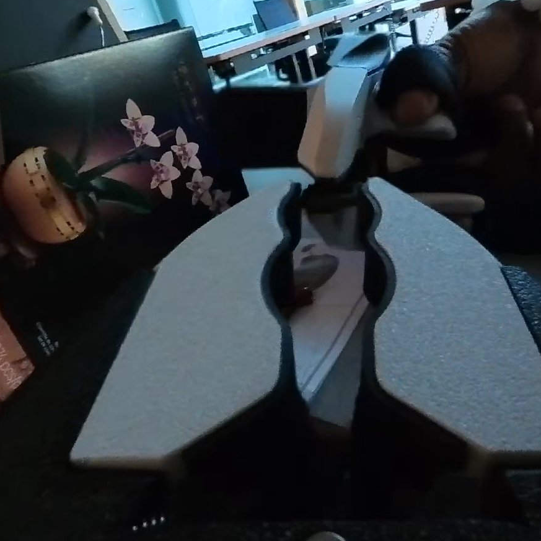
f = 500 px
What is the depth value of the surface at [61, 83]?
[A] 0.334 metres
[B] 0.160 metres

[A] 0.334 metres

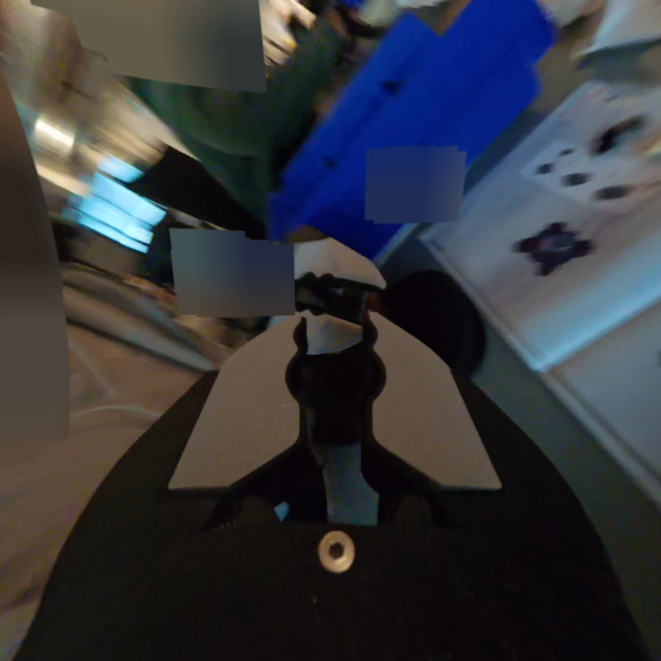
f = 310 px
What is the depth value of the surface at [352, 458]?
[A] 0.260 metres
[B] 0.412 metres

[A] 0.260 metres

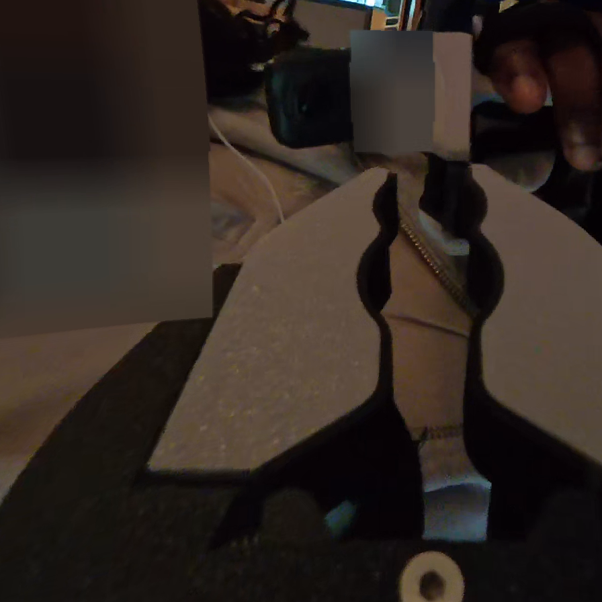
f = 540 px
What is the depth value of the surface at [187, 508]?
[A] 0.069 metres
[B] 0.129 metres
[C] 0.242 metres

[A] 0.069 metres

